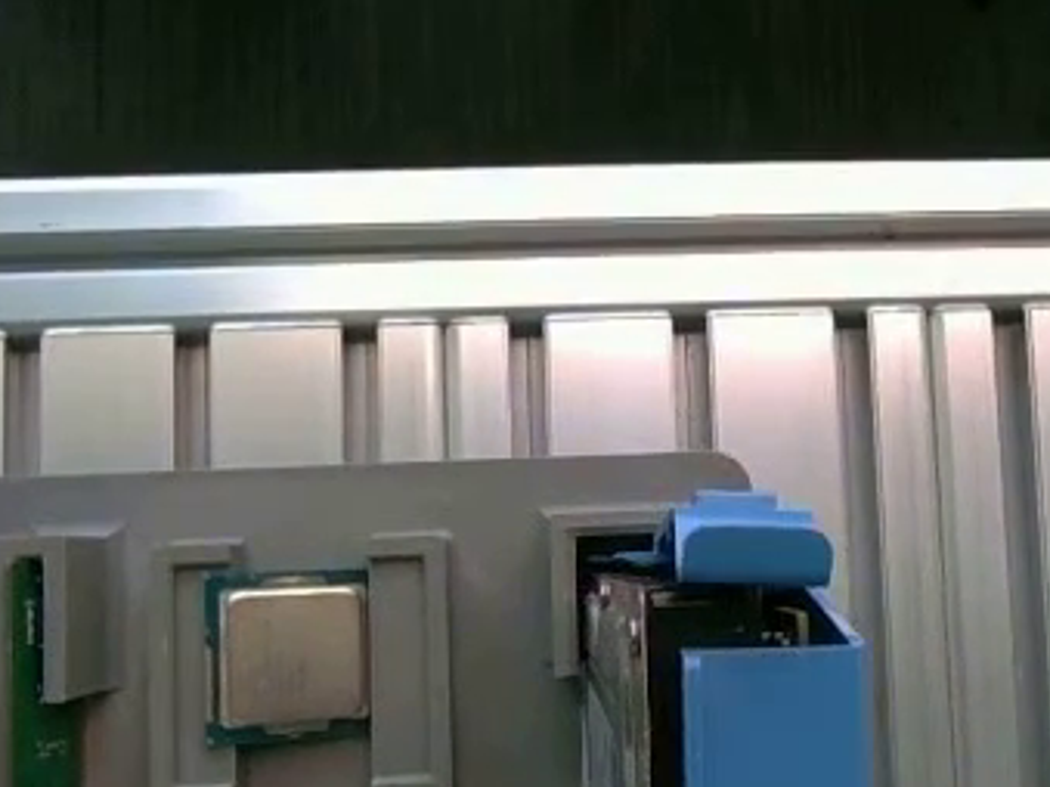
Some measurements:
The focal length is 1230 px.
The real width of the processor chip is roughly 32 millimetres.
